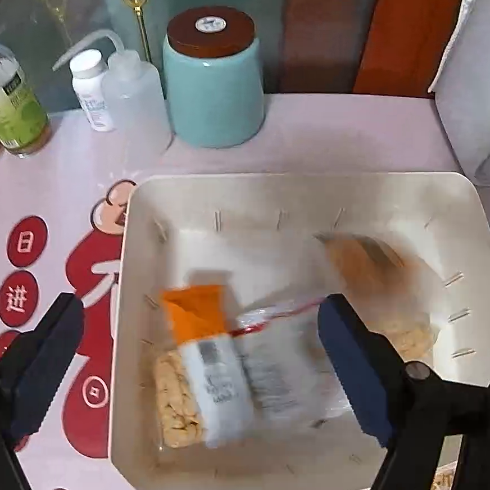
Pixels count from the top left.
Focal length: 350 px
Q: If the brown snack packet at (368,265) were pushed sideways until it fit snugly against the teal jar at (214,91), which way would it travel in the photo, left or right?
A: left
Q: For the shortest reach from an image edge to the brown snack packet at (368,265), should the arm enter from the left or right edge?
A: right
Q: In the camera's view, which way would the teal jar at (214,91) need to slide to line up with the green-label bottle at (3,96): left or right?
A: left
Q: If you number the objects in this photo along a horizontal line so that the green-label bottle at (3,96) gets a smaller number than the squeeze bottle at (132,91), do you start counting from the left or right?
A: left
